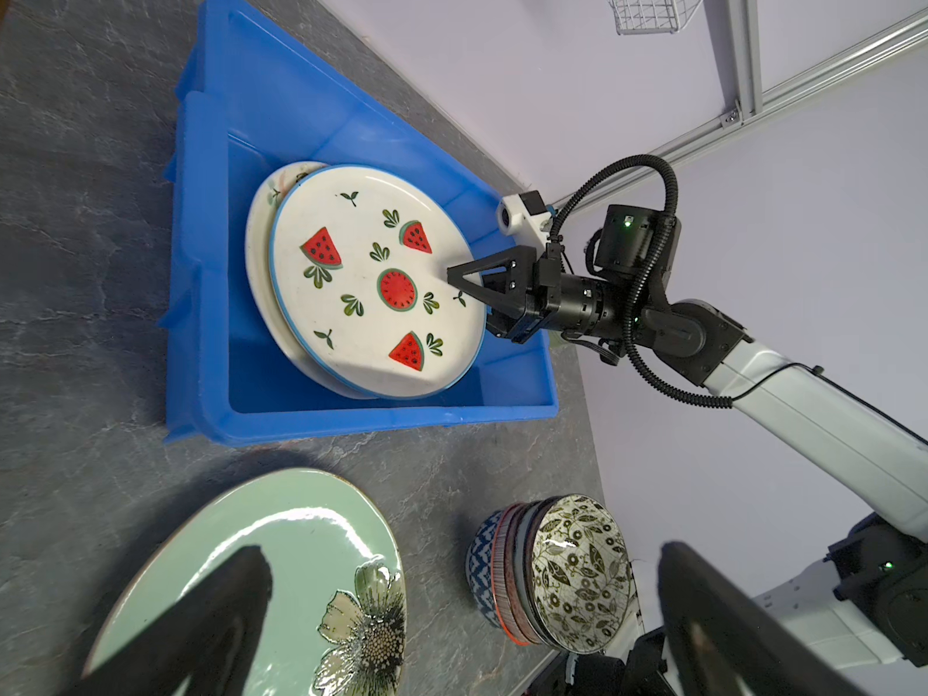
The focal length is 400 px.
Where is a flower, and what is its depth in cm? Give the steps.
Location: (364, 619)
Endpoints: (318, 627), (404, 635)
Apparent size = √((404 - 318)² + (635 - 627)²) = 86 px
Real size ≈ 6.7 cm
Distance = focal length · real size / apparent size = 400 · 6.7 / 86 = 31.2 cm
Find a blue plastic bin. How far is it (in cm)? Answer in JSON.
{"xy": [270, 110], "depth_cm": 30.5}
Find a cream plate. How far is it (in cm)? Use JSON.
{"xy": [282, 181], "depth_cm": 30.7}
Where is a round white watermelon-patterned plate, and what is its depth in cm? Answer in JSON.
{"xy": [364, 242], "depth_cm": 35.3}
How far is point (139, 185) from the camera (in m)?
0.259
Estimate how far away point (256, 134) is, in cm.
32.3
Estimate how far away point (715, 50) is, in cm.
61.3
